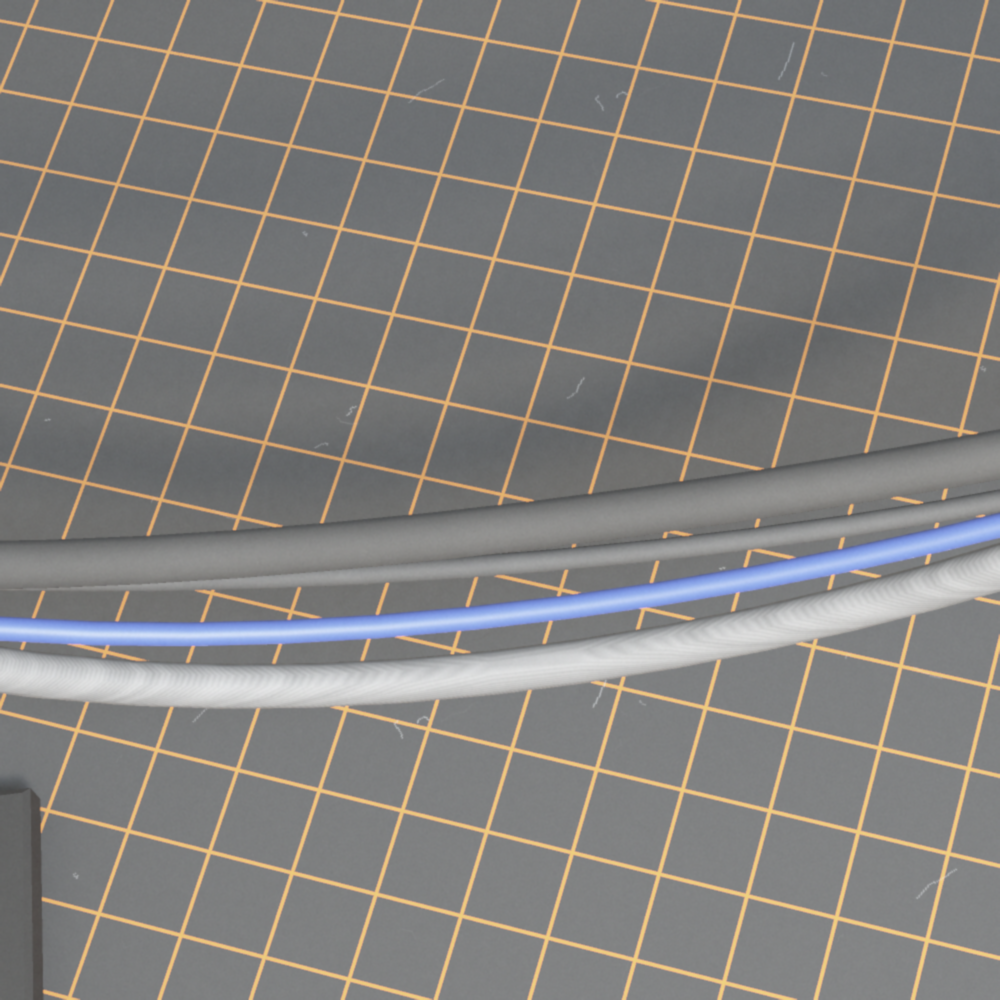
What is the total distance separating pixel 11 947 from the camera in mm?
856

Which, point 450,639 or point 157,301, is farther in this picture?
point 157,301

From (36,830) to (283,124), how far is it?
0.845ft

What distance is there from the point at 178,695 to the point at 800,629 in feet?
0.494

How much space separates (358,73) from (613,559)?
0.376m

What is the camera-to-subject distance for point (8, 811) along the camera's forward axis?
0.874 meters

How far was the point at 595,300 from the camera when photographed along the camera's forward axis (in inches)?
36.81

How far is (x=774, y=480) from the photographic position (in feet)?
2.046

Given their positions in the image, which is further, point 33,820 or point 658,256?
point 658,256

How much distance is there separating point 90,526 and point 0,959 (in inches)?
5.78

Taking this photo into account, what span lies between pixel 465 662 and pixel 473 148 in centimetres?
30.1

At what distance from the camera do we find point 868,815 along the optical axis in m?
0.853

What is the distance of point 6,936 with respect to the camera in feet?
2.813

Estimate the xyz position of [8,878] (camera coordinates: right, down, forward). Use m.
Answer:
(-0.147, 0.113, 0.865)

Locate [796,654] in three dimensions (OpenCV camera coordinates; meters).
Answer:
(0.090, 0.047, 0.876)

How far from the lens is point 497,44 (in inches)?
38.58

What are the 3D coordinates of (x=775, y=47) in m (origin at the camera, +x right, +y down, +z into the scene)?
(0.092, -0.151, 0.965)

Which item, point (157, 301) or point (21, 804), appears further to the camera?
point (157, 301)

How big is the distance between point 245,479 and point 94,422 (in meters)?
0.056

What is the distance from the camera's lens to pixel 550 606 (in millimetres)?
676

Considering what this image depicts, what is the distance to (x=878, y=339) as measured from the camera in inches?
36.06
